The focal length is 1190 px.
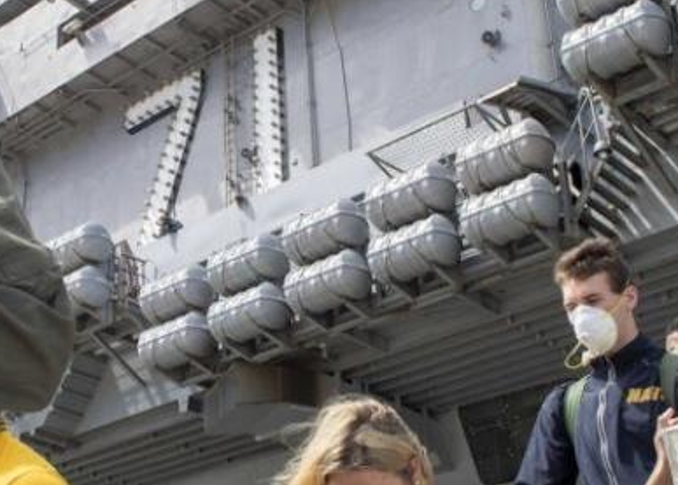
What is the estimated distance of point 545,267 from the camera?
10.7m

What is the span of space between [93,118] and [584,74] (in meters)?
9.79

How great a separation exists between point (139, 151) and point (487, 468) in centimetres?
703

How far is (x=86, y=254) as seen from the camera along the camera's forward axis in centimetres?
1308

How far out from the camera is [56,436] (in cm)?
1358

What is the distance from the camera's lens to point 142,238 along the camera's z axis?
16.0 meters

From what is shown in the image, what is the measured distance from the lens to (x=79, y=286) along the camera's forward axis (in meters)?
12.6

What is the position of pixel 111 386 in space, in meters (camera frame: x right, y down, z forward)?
(-2.63, 1.66, 13.49)

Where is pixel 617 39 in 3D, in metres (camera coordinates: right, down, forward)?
(2.24, -1.64, 9.87)

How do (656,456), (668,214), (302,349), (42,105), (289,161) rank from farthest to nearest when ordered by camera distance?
(42,105), (289,161), (302,349), (668,214), (656,456)

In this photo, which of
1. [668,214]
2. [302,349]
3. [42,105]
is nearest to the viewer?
[668,214]

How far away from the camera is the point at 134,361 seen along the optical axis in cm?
1337

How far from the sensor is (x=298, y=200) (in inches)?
544

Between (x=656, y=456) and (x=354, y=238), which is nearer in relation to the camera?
(x=656, y=456)

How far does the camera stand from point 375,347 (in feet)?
39.9

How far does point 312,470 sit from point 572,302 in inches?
55.4

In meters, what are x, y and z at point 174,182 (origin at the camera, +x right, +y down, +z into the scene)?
(-2.24, -0.81, 15.99)

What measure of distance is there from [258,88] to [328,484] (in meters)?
13.1

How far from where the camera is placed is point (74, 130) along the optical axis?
18276 millimetres

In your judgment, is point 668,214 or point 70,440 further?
point 70,440

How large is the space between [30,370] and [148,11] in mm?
15816

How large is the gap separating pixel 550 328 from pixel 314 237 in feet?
8.05
